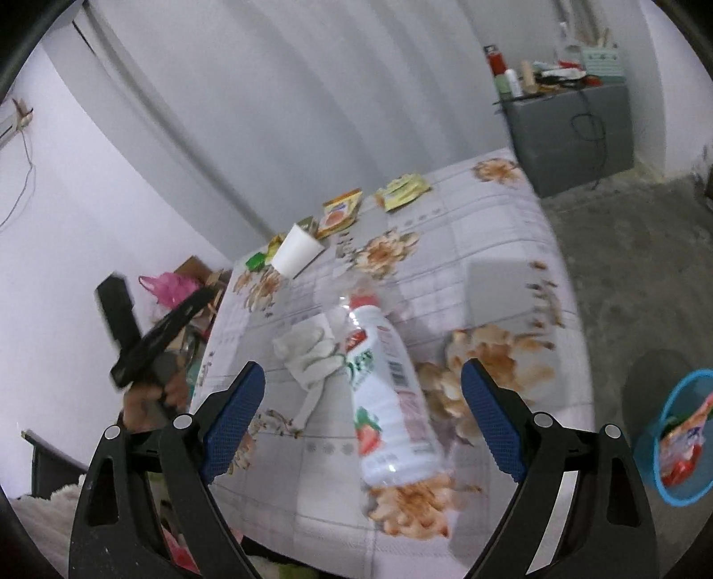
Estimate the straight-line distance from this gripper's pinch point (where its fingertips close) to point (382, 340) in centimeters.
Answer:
12.4

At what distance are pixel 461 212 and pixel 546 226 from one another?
0.125m

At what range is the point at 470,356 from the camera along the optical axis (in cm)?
24.3

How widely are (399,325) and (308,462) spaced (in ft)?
0.626

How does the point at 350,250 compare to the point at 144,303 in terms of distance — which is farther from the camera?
the point at 144,303

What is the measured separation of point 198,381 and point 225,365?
0.101 m

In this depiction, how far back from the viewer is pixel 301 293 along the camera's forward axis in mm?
466

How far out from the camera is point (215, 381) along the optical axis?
45.5 centimetres

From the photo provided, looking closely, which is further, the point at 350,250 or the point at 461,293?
the point at 350,250

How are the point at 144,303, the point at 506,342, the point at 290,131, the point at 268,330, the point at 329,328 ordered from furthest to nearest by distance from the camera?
the point at 144,303 > the point at 290,131 > the point at 268,330 > the point at 329,328 > the point at 506,342

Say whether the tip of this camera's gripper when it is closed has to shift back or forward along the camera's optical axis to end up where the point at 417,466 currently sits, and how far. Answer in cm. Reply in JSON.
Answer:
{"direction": "forward", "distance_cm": 3.1}

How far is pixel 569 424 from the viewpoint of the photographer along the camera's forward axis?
0.161 meters

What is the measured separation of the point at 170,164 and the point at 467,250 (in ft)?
4.501

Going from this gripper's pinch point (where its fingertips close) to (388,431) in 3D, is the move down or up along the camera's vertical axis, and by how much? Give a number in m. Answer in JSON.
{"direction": "down", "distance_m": 0.064}

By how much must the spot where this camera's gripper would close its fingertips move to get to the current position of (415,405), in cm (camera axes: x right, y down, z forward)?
(4.0, 5.2, 7.2)

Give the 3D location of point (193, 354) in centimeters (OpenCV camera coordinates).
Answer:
(-84.9, 30.4, 117.2)

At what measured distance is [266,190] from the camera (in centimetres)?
115.6

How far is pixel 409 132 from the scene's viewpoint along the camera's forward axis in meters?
0.893

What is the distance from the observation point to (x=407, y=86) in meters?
0.744

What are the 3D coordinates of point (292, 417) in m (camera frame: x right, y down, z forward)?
(-0.088, 0.155, 0.314)

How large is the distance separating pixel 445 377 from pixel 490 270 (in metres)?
0.131

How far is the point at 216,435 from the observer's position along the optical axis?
70 mm

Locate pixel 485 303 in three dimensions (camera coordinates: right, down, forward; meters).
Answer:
(0.127, 0.010, 0.266)

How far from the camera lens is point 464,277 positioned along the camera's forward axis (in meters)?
0.301

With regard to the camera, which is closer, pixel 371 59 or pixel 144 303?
pixel 371 59

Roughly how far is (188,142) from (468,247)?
1.315 metres

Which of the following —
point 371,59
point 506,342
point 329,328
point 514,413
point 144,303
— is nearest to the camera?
point 514,413
